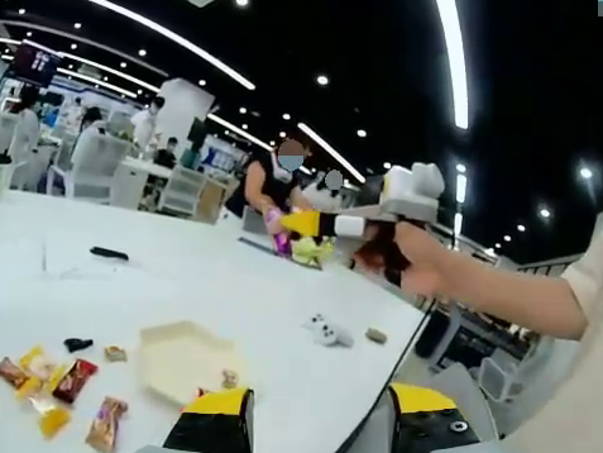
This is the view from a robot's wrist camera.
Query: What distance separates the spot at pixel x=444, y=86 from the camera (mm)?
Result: 2477 millimeters or so.
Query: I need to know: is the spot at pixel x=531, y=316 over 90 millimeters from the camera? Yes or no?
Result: yes
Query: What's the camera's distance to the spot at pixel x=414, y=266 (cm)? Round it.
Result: Approximately 29 centimeters.
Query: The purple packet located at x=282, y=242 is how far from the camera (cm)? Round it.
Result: 32 centimeters or so.
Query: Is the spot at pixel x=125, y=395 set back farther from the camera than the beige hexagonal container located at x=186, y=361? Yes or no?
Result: no
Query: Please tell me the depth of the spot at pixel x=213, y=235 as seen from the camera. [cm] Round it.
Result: Approximately 126 centimeters.
